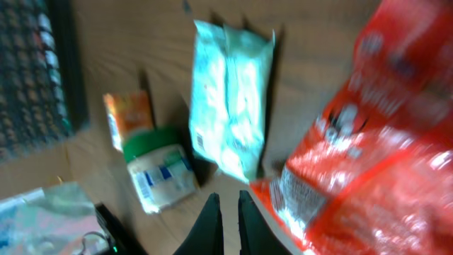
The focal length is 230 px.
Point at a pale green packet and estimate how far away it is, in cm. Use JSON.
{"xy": [233, 52], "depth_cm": 17.3}
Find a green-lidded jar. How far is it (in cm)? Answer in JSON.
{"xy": [159, 168], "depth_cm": 23.8}
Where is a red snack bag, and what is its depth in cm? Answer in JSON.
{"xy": [359, 197], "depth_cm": 11.9}
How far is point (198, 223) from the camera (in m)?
0.07
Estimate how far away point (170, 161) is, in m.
0.24
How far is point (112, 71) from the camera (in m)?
0.39
